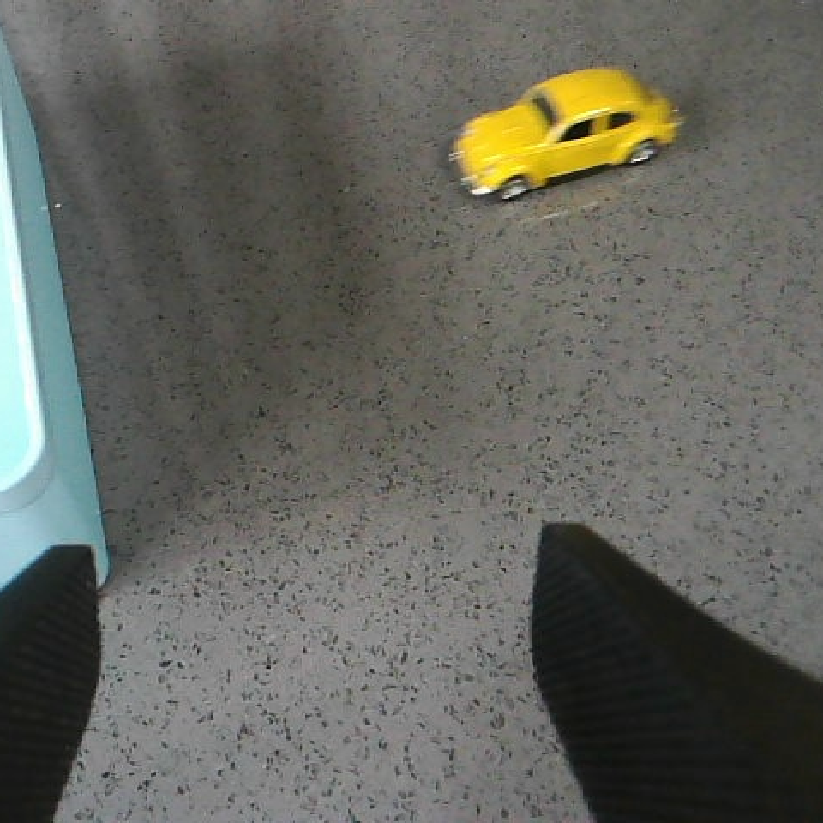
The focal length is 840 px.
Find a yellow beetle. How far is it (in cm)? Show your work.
Pixel: (587, 119)
Opposite edges: (453, 160), (667, 99)
Apparent size = √((667 − 453)² + (160 − 99)²) = 223 px
Physical size ≈ 10.9 cm
Depth = focal length × physical size ÷ apparent size = 840 × 10.9 ÷ 223 = 41.1 cm
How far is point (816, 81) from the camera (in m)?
0.46
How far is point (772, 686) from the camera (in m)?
0.07
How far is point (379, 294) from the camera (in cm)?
40.6
